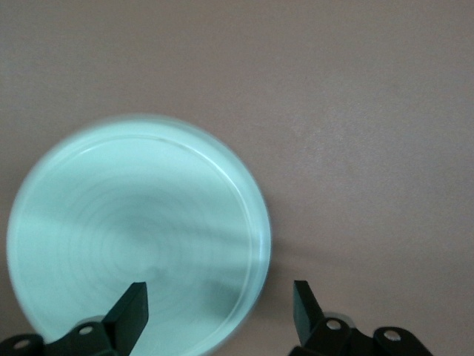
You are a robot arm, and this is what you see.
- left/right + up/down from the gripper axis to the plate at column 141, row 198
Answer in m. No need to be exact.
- Go 0.06 m left and 0.05 m up.
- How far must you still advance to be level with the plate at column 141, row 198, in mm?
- 40 mm more.
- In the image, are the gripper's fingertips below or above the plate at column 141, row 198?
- The gripper's fingertips appear below the plate at column 141, row 198 in the image.
